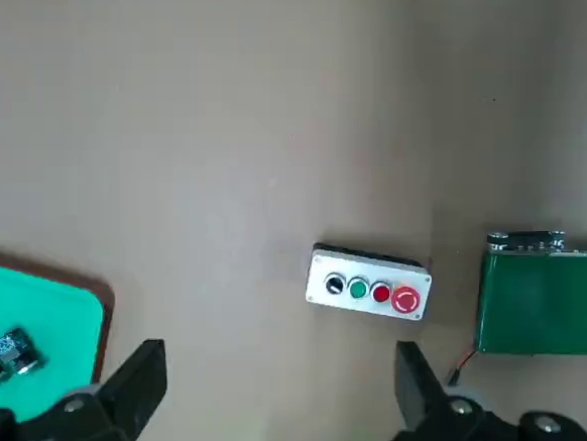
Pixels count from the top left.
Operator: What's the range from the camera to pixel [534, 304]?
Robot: ~55.0 centimetres.
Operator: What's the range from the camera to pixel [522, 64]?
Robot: ~54.6 centimetres.
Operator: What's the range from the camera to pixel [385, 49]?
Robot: ~55.0 centimetres.
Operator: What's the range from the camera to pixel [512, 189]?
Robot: ~58.1 centimetres.
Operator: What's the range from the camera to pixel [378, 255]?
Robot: ~60.5 centimetres.
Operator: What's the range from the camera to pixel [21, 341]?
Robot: ~64.6 centimetres.
